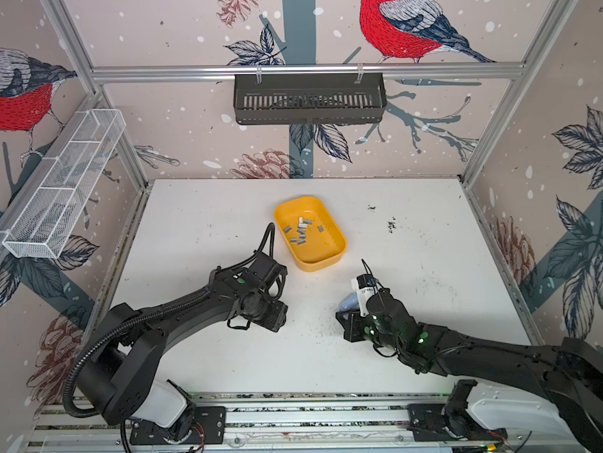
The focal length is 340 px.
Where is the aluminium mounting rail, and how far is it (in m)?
(311, 423), 0.764 m
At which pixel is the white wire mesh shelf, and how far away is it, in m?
(40, 226), 0.716 m
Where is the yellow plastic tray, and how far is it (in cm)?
(312, 239), 107.6 cm
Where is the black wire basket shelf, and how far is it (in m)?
(272, 101), 1.080 m
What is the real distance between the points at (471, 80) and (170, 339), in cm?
102.9
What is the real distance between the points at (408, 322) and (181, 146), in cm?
89.0
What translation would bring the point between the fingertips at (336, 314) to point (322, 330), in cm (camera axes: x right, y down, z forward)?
-3.3, 5.2, 3.3
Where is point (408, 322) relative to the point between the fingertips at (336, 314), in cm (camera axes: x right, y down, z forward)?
11.1, -4.5, -19.3
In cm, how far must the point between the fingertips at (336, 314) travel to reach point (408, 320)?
22.8
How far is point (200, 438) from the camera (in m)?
0.730
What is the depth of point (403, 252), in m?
1.065
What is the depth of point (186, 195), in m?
1.211
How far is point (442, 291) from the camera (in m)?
0.960
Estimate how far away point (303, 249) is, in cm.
103.8
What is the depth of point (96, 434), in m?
0.747
